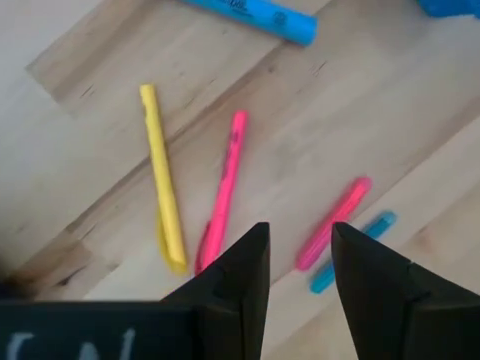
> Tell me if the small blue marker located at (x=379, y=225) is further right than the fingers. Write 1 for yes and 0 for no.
1
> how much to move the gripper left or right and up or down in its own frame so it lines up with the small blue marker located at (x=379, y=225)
Shift 0.073 m right and 0.064 m down.
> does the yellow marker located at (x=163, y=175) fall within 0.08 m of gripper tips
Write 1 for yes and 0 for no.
0
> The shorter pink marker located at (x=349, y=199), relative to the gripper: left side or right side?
Right for the shorter pink marker located at (x=349, y=199).
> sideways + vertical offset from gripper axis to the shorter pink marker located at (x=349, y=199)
Shift 0.047 m right and 0.041 m down.
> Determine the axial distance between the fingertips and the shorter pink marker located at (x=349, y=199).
0.132 m forward.
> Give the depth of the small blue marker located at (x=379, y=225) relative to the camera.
About 0.256 m from the camera.
